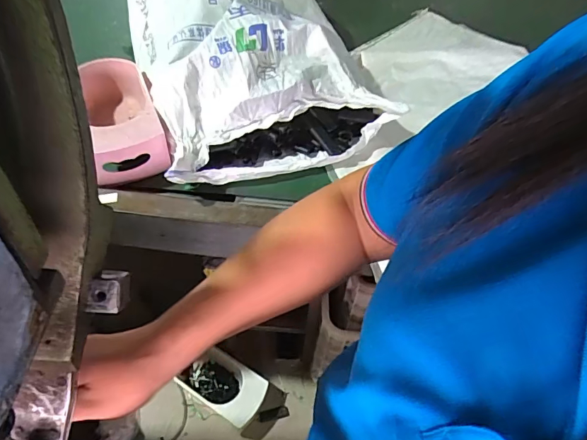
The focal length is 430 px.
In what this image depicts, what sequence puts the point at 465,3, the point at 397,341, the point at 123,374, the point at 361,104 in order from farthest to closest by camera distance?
the point at 465,3 > the point at 361,104 > the point at 123,374 > the point at 397,341

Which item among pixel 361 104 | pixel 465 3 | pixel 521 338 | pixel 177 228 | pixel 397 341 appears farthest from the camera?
pixel 465 3

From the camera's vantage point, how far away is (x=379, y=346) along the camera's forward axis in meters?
0.263

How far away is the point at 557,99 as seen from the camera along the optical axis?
218 mm

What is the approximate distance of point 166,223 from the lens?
0.725m

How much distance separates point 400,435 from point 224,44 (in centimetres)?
74.6

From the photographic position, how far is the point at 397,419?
24.0 cm

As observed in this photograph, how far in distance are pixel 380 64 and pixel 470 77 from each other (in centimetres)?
21.5

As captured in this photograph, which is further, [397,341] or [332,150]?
[332,150]

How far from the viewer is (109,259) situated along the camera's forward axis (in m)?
1.394

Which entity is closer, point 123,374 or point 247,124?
point 123,374

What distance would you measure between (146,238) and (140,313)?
2.759 feet

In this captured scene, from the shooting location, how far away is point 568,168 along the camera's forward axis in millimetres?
202

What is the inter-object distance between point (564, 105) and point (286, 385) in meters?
1.327

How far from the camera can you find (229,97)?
79.0cm

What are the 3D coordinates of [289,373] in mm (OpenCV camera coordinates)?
(-17, 485, 1421)

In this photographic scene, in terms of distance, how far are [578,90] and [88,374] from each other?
0.330m

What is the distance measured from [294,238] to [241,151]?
455mm

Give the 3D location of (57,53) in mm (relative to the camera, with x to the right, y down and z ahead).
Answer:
(-105, -74, 179)

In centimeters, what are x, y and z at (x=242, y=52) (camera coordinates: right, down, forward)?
(-9.6, -31.1, 78.1)

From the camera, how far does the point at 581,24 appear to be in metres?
0.237

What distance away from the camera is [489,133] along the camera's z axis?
0.789 feet

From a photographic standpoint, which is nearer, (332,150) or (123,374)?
(123,374)
